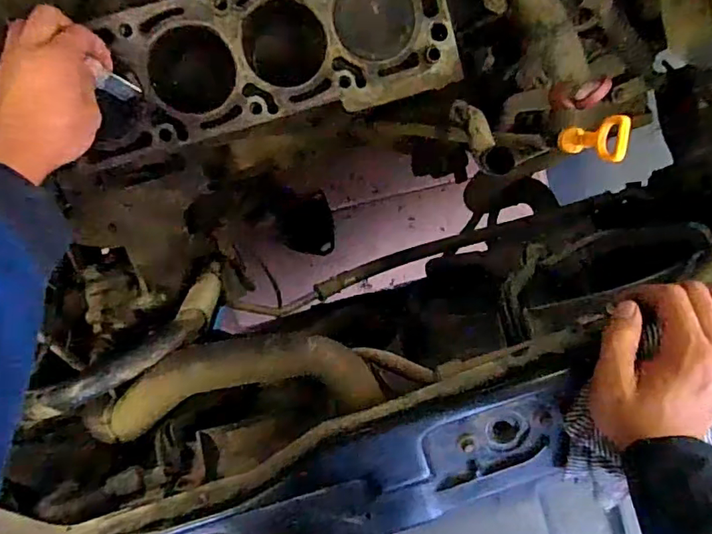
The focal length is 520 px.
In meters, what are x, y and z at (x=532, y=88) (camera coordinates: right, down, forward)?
(0.185, -0.187, 0.539)

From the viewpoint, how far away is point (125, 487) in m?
0.47

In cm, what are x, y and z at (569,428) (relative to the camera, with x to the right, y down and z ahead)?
(16.6, 12.5, 39.8)

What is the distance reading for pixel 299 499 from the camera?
0.41 metres

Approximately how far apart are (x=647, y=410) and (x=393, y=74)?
38.1cm

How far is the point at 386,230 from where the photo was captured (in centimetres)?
117.5

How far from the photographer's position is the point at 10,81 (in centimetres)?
42.1

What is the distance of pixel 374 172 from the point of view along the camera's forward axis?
3.728 feet

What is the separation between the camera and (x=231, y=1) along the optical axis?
1.659ft

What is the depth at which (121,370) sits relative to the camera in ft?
1.50

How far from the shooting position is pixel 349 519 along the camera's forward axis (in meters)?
0.41

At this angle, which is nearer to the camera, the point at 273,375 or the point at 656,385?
the point at 656,385

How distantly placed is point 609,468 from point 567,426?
4.6 centimetres

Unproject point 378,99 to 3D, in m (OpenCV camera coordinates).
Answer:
(0.023, -0.172, 0.533)

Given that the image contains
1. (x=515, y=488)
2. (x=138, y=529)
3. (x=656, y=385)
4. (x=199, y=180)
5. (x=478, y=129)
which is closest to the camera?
(x=656, y=385)

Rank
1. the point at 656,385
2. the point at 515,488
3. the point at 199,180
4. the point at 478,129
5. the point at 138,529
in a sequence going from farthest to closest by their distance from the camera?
the point at 199,180 > the point at 478,129 > the point at 515,488 > the point at 138,529 > the point at 656,385

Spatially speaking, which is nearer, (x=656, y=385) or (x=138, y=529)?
(x=656, y=385)

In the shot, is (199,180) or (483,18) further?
(199,180)

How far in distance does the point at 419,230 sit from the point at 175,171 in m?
0.68

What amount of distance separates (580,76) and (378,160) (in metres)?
0.65

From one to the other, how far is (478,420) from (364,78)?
0.35 m

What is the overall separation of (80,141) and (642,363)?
1.538 ft

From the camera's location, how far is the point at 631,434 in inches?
14.10
